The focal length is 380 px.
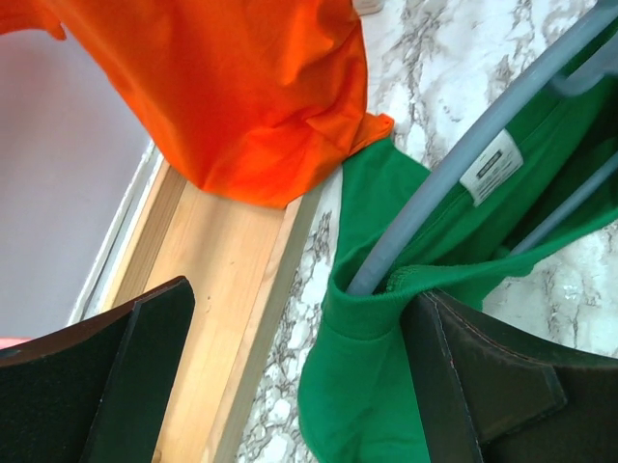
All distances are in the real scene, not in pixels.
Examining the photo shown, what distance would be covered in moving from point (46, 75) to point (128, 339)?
0.556 meters

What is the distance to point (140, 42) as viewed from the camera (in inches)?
14.50

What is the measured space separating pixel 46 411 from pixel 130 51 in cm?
39.8

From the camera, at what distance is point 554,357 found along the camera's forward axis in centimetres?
6.7

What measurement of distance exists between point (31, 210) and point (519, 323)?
63.5cm

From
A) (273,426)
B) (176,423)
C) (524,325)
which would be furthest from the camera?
(176,423)

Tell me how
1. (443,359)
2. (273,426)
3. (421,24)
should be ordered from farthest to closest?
1. (421,24)
2. (273,426)
3. (443,359)

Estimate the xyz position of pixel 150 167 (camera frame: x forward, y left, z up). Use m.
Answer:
(0.652, 0.281, 0.120)

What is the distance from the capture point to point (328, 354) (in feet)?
0.449

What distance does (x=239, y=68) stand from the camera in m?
0.423

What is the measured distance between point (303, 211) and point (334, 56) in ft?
0.601

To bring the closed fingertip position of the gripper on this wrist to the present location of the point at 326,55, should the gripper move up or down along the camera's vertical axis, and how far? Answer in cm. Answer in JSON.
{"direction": "up", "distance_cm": 20.1}

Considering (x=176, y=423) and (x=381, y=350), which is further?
(x=176, y=423)

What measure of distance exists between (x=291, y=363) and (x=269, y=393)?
0.045m

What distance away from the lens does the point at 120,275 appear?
0.525 metres

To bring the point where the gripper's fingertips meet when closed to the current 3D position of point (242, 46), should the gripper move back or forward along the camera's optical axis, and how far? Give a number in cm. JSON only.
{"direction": "forward", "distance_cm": 21.5}

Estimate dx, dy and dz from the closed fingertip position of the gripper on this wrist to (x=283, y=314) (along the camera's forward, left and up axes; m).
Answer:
(0.341, 0.031, -0.083)

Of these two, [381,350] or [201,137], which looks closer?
[381,350]

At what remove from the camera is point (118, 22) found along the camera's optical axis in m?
0.348

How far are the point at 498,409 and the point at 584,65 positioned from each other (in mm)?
130

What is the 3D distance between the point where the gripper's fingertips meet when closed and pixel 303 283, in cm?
34.7

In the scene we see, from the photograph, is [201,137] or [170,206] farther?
[170,206]

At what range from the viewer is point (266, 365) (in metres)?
0.479

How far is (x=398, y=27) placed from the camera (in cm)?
55.5

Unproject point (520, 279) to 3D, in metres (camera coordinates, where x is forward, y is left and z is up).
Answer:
(0.415, -0.230, -0.047)

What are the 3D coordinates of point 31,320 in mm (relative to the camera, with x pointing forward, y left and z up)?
(552, 415, -124)

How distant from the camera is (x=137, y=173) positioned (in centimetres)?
65.1
